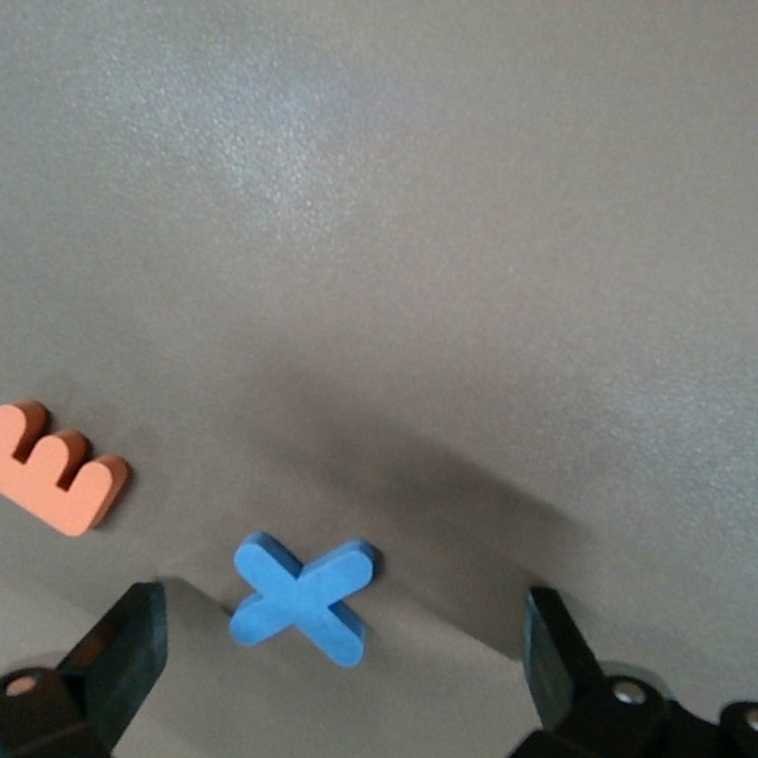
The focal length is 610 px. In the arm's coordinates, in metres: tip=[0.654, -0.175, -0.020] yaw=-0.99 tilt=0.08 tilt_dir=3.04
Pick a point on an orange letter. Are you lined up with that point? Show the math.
Orange letter: at (29, 472)
Going straight down, the gripper lands at: (345, 617)
Offset right in the picture ~ -0.069 m
Offset up in the picture ~ 0.046 m
Picture right, in the arm's axes = (cos(yaw), sin(yaw)) = (cos(-0.99), sin(-0.99)) = (0.549, -0.836)
Picture up, in the arm's axes = (-sin(yaw), cos(yaw)) = (0.836, 0.549)
Move = offset right * picture right + offset up * picture up = -0.069 * (0.549, -0.836) + 0.046 * (0.836, 0.549) = (0.001, 0.083) m
New position = tip + move = (0.654, -0.175) + (0.001, 0.083) = (0.655, -0.092) m
Distance to move = sqrt(0.001**2 + 0.083**2) = 0.083 m
Lined up (within 0.02 m)? 0.083 >= 0.02, so no
